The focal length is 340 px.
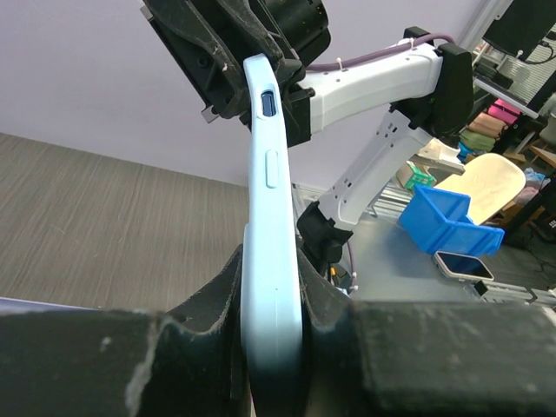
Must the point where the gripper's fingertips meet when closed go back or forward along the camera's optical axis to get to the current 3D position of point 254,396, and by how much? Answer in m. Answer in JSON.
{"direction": "back", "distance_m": 0.077}

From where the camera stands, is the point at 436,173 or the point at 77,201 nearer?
the point at 77,201

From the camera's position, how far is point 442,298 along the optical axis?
2.442 feet

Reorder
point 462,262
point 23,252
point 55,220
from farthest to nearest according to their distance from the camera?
point 462,262
point 55,220
point 23,252

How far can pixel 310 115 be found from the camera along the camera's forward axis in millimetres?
361

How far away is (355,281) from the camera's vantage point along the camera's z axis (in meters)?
0.678

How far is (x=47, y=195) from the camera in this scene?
0.584 meters

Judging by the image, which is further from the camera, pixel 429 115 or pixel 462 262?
pixel 462 262

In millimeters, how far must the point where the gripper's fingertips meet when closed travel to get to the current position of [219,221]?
556

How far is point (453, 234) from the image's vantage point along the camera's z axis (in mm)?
818

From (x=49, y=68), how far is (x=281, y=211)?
0.749 metres

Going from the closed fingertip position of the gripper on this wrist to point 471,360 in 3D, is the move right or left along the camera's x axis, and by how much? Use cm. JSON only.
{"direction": "right", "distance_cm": 2.1}

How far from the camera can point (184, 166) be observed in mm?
795

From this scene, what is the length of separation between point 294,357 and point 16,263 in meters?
0.547

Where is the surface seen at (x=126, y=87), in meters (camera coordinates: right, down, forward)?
(-0.305, -0.246, 0.677)

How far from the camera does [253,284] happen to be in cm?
7.6

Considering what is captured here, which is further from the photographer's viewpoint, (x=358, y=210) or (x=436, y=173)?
(x=436, y=173)

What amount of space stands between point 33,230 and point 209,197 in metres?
0.323

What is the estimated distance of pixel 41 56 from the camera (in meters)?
0.623

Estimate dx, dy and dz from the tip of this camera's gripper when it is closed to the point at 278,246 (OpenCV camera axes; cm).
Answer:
(0.3, -1.0, -6.7)

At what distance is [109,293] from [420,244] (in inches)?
28.10

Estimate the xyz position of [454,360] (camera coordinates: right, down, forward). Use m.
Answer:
(0.016, 0.014, 0.032)

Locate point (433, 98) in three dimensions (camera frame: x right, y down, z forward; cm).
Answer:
(19.6, -14.1, 42.8)

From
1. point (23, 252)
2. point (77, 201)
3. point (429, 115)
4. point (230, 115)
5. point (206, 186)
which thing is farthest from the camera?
point (206, 186)

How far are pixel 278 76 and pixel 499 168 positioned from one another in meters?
2.182

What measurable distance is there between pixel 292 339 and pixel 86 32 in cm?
73.4

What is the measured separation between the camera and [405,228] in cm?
92.2
